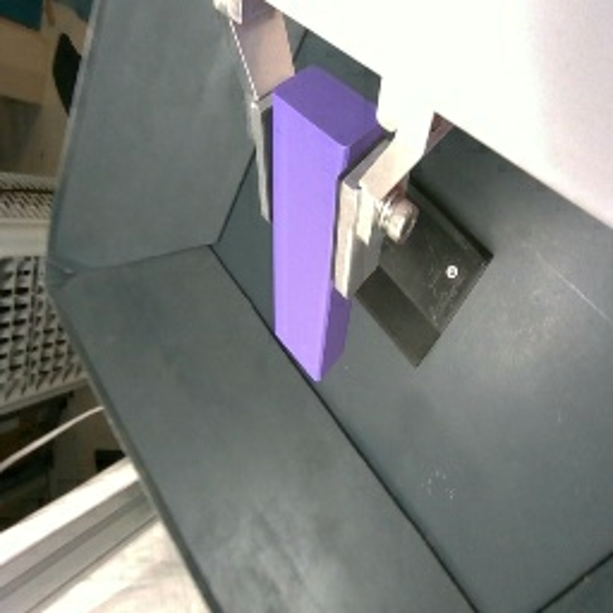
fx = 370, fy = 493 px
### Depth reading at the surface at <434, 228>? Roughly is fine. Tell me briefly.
About 38 centimeters.

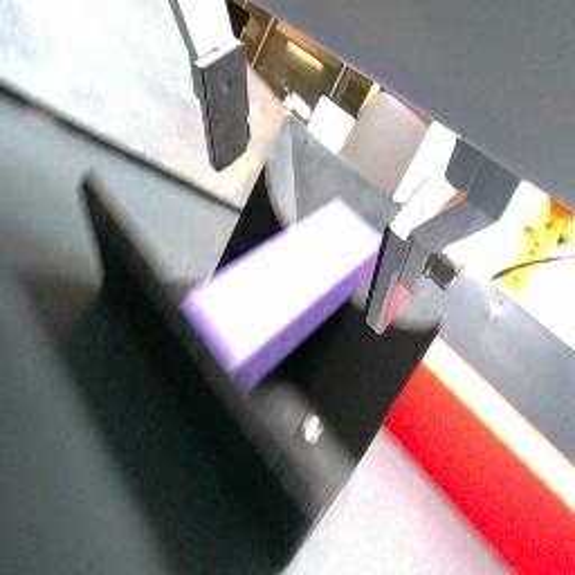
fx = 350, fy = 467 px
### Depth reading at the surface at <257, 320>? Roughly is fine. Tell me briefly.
About 13 centimeters.

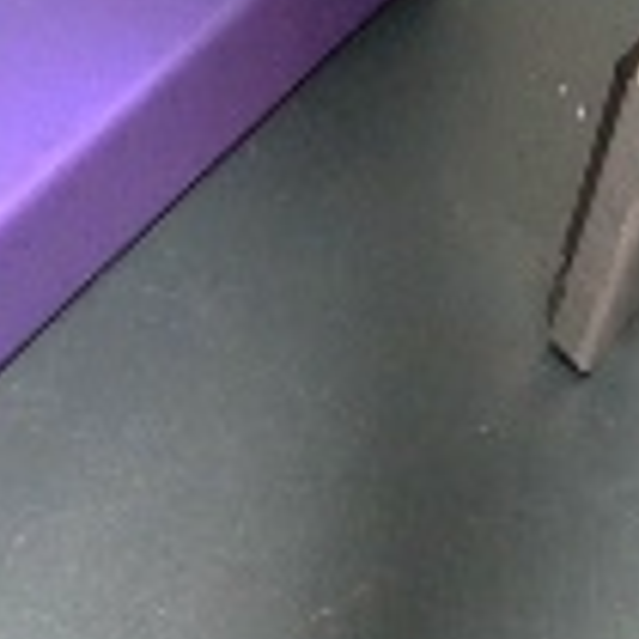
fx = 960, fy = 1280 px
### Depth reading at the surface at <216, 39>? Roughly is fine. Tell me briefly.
About 13 centimeters.

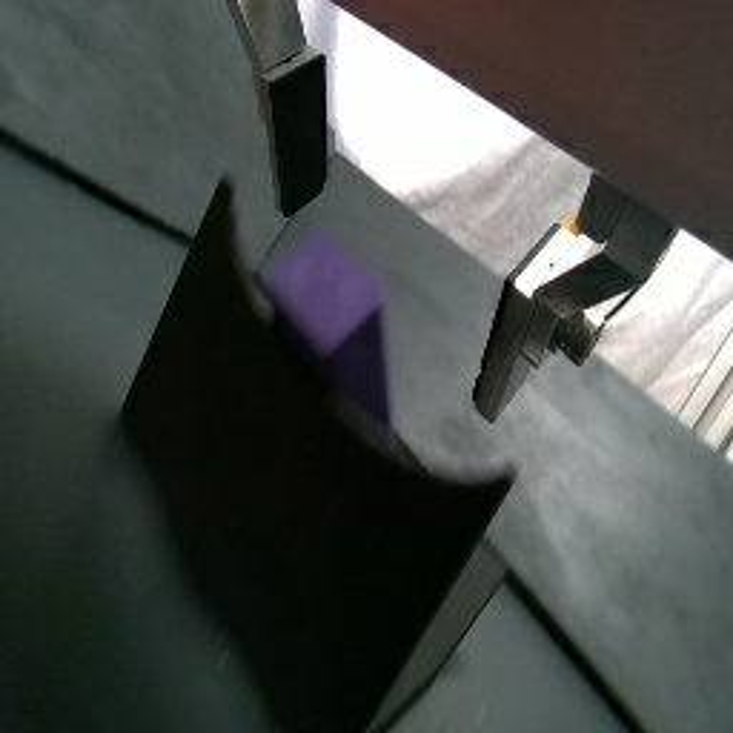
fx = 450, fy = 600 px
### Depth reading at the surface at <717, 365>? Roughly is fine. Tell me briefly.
About 43 centimeters.

